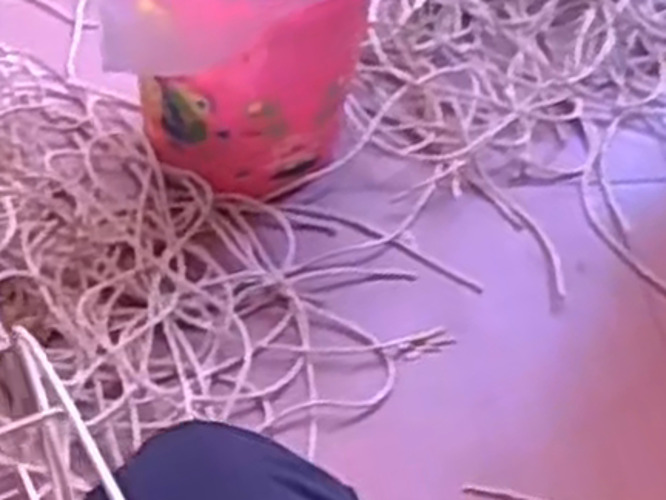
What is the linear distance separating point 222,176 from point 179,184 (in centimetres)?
4.2

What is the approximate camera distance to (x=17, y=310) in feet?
3.11

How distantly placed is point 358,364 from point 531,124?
1.108 feet

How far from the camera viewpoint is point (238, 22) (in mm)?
909

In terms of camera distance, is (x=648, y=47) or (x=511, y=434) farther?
(x=648, y=47)

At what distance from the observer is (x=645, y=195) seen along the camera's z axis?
1.13 metres

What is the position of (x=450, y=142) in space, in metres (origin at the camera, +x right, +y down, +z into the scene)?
(0.111, -0.101, 1.131)

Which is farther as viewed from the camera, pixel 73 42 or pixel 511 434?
pixel 73 42

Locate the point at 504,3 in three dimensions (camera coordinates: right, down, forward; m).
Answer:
(0.175, -0.253, 1.238)

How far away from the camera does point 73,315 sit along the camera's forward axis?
0.95 metres

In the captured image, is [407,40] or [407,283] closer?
[407,283]

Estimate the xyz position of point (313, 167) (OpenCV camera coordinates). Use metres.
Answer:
(-0.019, -0.078, 1.111)

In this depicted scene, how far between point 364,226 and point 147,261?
20.8 centimetres

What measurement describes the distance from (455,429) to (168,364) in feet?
0.78

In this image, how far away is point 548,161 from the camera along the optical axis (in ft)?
3.79

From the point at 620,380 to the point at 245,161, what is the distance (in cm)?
36.9

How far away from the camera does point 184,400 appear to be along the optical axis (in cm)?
91.5

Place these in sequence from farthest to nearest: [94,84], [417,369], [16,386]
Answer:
1. [94,84]
2. [417,369]
3. [16,386]

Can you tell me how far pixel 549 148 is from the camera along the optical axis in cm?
116.6

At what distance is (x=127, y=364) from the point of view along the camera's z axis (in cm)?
91.5

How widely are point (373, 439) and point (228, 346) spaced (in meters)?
0.14

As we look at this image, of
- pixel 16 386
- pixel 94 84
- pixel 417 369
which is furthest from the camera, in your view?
pixel 94 84

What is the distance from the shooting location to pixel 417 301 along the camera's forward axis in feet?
3.38
